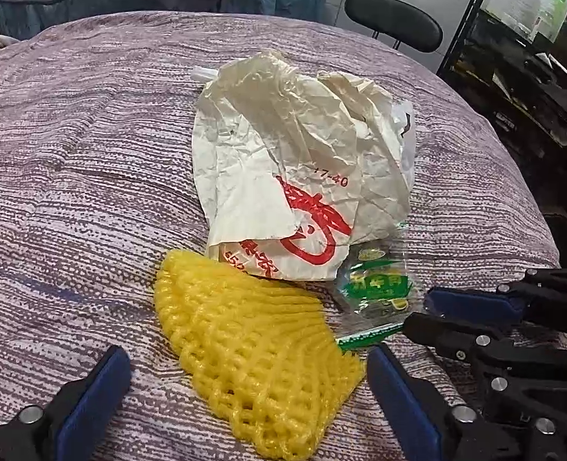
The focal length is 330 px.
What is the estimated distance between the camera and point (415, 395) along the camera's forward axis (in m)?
0.080

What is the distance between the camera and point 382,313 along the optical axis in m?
0.170

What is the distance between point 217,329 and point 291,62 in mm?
234

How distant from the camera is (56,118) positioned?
0.192m

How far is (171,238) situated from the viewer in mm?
152

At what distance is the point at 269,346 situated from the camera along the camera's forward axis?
4.59 inches

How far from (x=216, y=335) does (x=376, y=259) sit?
0.113 metres

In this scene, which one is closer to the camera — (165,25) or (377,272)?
(377,272)

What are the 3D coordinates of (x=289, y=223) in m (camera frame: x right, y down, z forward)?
(0.003, -0.004, 0.167)

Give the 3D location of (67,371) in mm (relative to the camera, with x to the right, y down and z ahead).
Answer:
(-79, 51, 92)

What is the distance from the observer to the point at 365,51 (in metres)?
0.297

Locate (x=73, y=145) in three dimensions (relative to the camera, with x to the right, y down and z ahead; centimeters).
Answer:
(-13.4, -5.8, 17.4)

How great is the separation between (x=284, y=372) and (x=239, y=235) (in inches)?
2.82

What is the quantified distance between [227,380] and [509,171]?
0.878 feet

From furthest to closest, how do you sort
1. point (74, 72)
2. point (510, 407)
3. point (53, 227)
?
point (74, 72) > point (53, 227) > point (510, 407)

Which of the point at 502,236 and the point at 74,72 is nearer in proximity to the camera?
the point at 502,236

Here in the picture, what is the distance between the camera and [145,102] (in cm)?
20.6

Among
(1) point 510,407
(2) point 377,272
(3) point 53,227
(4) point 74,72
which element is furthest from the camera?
(4) point 74,72

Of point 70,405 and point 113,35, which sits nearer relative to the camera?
point 70,405

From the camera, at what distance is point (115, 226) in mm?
143

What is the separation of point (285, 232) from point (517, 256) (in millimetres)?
157

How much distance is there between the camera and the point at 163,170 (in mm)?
175

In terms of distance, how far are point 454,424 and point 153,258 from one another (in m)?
0.136
